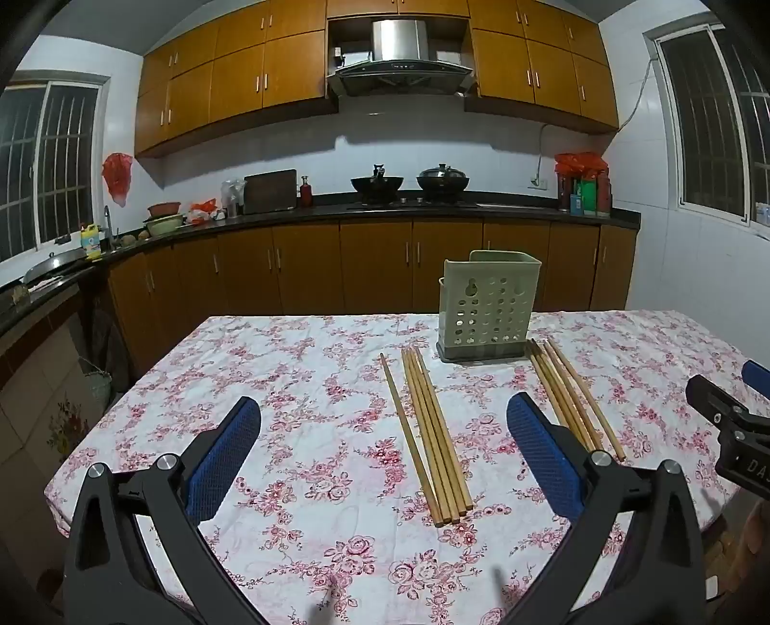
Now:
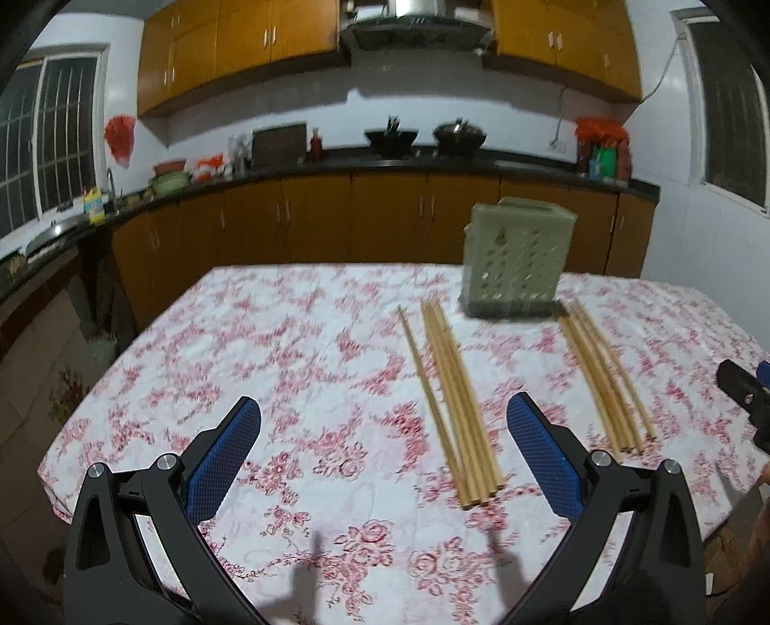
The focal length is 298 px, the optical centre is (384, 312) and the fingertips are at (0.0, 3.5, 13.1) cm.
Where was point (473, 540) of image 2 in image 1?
[446, 552]
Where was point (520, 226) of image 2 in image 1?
[489, 276]
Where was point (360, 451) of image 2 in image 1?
[346, 479]
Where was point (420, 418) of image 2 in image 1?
[398, 451]
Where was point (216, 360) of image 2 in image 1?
[216, 401]
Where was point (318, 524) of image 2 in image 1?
[310, 539]
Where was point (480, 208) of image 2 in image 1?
[451, 262]
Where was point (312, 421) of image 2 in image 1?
[304, 455]
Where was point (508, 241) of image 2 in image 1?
[478, 290]
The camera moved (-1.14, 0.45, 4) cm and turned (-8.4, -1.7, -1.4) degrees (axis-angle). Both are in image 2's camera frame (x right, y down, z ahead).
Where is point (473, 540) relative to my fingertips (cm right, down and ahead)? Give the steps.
Same point in image 1: (446, 552)
Lens distortion: too large to triangulate
Depth: about 14.4 cm
Right of the camera: about 5.8 cm
Down from the camera: about 14.8 cm
Offset = (right, down, depth) - fingertips = (5.8, 14.8, 14.4) - (0.0, 3.5, 13.1) = (5.8, 11.3, 1.3) cm
Between the fingers? no
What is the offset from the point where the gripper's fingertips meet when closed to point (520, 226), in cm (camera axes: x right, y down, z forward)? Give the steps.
Same point in image 1: (489, 276)
Lens distortion: too large to triangulate
Depth: about 30.4 cm
Right of the camera: about 15.6 cm
Down from the camera: about -9.8 cm
Offset = (right, down, depth) - fingertips = (15.6, -9.8, 30.4) - (0.0, 3.5, 13.1) = (15.6, -13.3, 17.3) cm
Between the fingers? no
